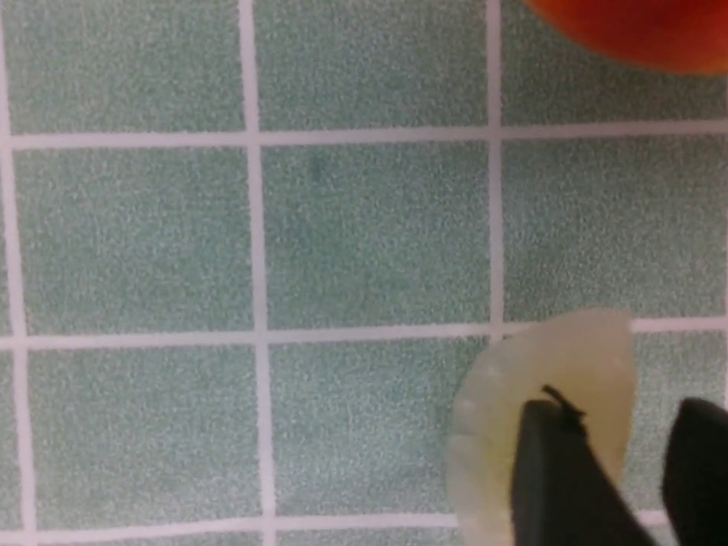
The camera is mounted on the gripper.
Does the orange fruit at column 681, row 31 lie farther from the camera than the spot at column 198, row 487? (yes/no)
No.
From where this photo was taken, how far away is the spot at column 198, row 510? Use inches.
5.5 inches.
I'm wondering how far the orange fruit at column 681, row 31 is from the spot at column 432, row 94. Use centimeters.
4.8 centimeters.
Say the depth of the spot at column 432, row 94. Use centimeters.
13.7 centimeters.
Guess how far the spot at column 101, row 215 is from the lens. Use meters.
0.135 meters.
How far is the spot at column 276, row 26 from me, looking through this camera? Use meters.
0.135 meters.
